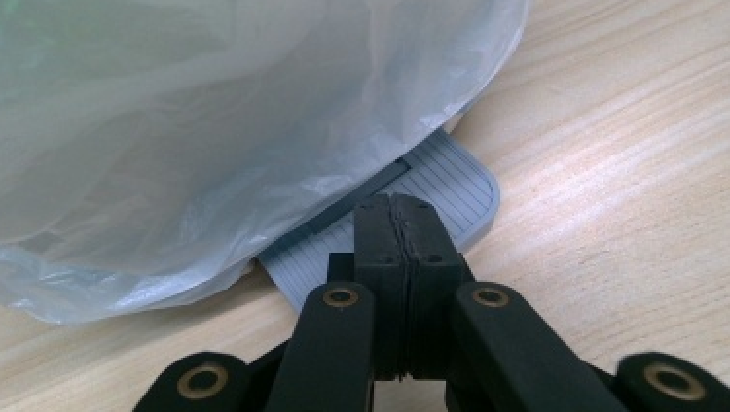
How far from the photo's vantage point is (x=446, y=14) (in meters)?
0.09

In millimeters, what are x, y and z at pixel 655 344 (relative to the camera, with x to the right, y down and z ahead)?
(69, 33, 101)

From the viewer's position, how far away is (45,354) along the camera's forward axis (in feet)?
0.42

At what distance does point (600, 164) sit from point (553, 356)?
0.326 feet

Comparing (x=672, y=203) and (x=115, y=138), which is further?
(x=672, y=203)

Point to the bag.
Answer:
[185, 125]

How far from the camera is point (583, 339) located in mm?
104

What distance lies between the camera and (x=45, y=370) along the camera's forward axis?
12.6 centimetres

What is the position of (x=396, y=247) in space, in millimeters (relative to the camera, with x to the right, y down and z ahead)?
(6, 8, 79)

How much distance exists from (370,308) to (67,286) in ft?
0.23

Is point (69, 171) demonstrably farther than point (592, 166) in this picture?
No

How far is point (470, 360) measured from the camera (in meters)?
0.06

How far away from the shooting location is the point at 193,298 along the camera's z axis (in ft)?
0.35

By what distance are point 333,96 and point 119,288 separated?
0.210 ft

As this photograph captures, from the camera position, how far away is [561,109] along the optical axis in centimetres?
14.9

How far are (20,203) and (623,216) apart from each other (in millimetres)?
138

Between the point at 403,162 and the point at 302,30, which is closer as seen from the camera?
the point at 302,30

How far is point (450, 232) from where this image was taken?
0.12 meters
